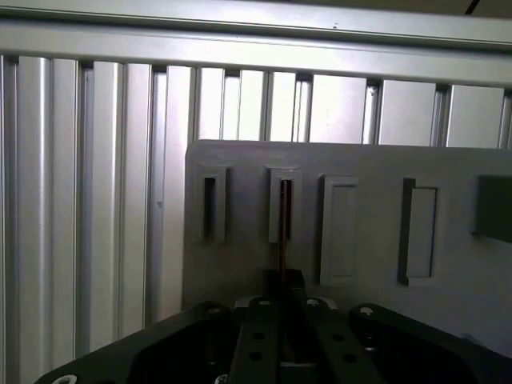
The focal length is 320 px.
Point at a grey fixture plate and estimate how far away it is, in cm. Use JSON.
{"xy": [445, 278], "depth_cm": 17.6}
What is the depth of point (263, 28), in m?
0.170
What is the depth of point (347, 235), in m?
0.165
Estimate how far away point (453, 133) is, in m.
0.177
